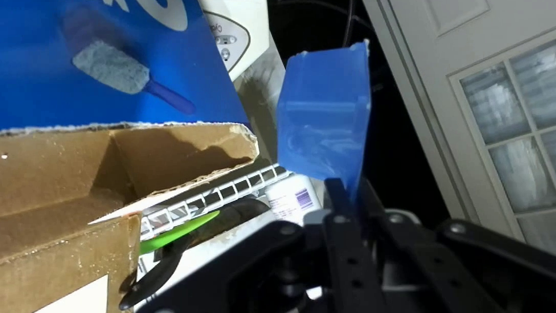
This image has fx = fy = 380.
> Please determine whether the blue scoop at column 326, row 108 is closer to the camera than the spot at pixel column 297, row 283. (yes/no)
No
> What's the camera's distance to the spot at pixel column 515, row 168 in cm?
163.9 cm
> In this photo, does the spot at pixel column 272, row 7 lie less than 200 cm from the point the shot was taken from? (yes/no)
No
